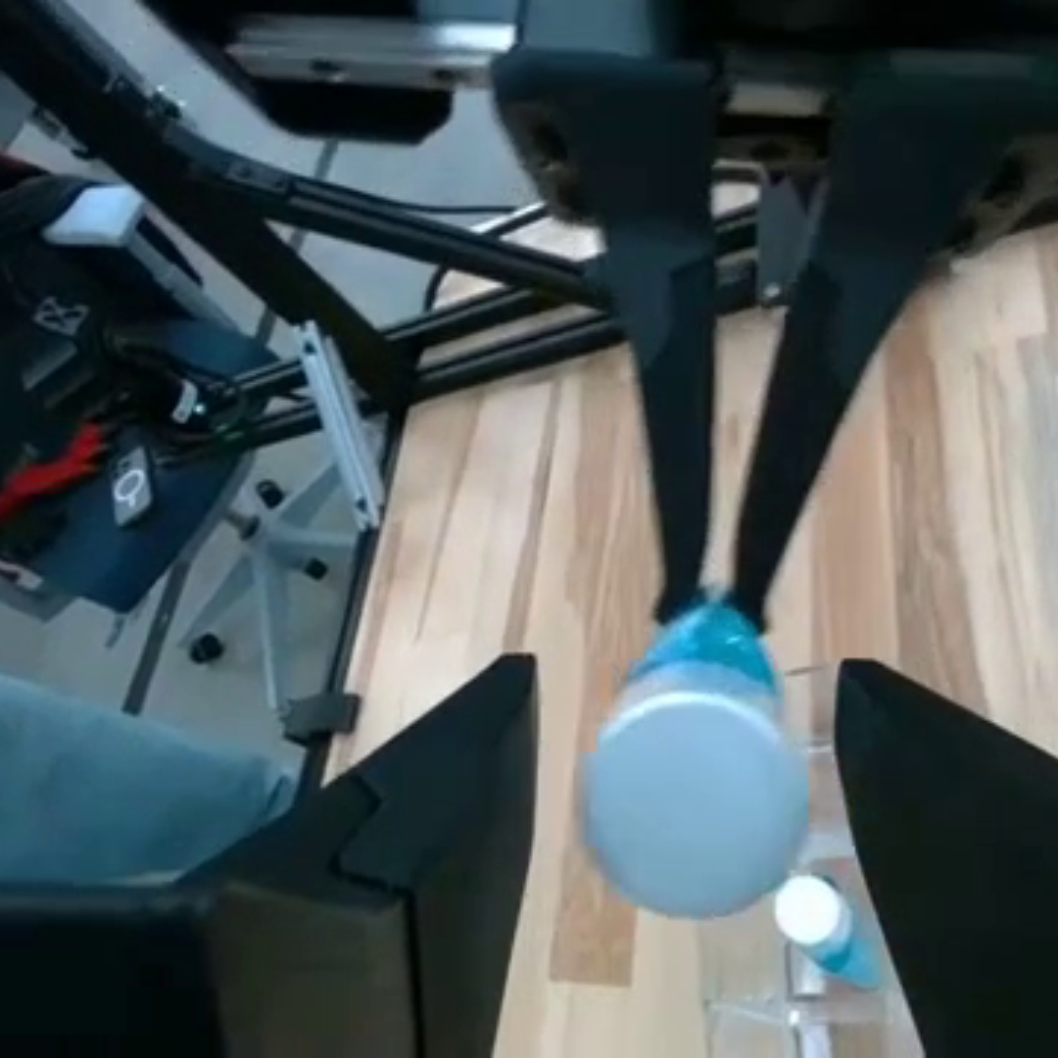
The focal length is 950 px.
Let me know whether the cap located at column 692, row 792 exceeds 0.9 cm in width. yes
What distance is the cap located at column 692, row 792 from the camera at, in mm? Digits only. 87
